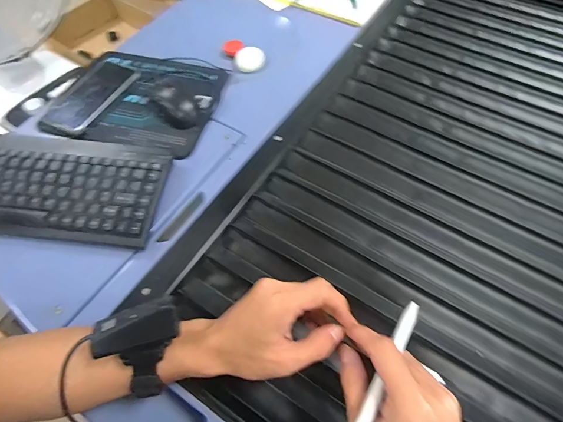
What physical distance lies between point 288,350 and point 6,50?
3.014 feet

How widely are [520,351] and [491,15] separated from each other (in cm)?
63.0

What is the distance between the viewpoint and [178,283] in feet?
1.227

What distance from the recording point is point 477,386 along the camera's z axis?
1.127 feet

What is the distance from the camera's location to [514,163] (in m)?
0.505

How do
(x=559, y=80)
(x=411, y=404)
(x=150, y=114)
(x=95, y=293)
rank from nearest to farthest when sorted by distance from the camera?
1. (x=411, y=404)
2. (x=95, y=293)
3. (x=150, y=114)
4. (x=559, y=80)

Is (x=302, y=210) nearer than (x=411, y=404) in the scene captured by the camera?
No

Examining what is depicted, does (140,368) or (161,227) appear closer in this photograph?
(140,368)

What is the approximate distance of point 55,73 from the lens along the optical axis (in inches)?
36.90

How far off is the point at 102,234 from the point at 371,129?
1.326 ft

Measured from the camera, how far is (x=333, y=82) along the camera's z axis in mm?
559

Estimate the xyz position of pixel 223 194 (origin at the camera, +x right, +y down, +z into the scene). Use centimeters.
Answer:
(-8.0, -2.2, 44.0)

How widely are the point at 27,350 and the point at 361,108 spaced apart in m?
0.523

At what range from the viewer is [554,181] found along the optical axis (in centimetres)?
49.2

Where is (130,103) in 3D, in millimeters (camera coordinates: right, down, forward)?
(-246, -174, 521)

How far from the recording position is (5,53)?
0.723 meters

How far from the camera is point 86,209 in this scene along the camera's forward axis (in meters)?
0.389

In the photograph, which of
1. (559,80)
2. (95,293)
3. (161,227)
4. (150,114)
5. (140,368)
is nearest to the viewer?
(140,368)

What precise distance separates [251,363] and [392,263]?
0.730ft

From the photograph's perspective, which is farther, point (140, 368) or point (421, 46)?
point (421, 46)

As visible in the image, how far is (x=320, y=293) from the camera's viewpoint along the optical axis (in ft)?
0.906

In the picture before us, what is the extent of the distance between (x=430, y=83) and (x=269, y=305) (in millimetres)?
502

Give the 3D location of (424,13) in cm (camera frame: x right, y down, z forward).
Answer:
(28.3, -39.5, 68.2)
